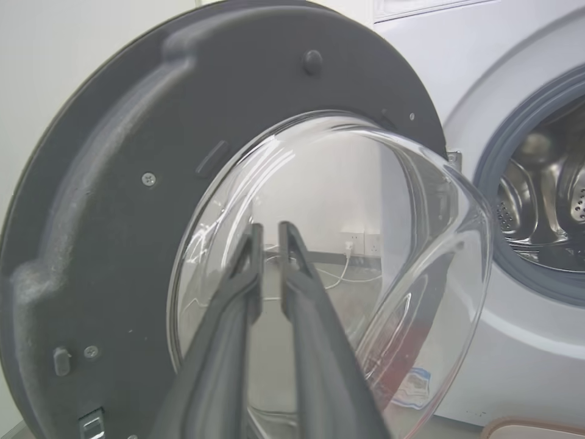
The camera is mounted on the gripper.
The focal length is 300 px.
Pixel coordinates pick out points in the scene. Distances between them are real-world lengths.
From the point at (579, 54) to the point at (504, 126) it is 10.6 cm.
The vector from the point at (390, 23) to the point at (551, 132) has a length of 54.2 cm.
Looking through the camera, the point at (579, 54) is about 33.0 cm away.
The point at (551, 132) appears at a camera distance of 66.5 cm.
The point at (482, 53) lies at roughly 35.2 cm from the camera.
The camera sees the point at (568, 421) at a depth of 48.4 cm.
